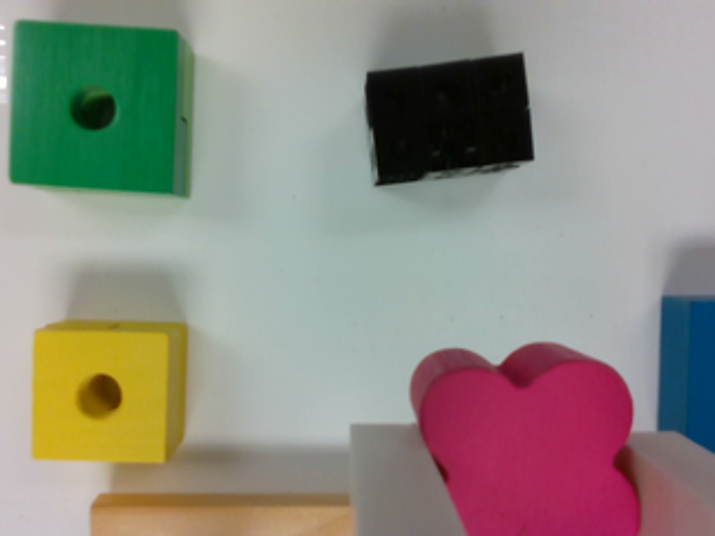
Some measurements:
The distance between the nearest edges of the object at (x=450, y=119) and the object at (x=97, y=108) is 3 in.
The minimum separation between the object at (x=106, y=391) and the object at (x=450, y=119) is 4 in.
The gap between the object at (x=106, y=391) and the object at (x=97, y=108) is 2 in.
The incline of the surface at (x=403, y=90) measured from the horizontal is 10 deg.
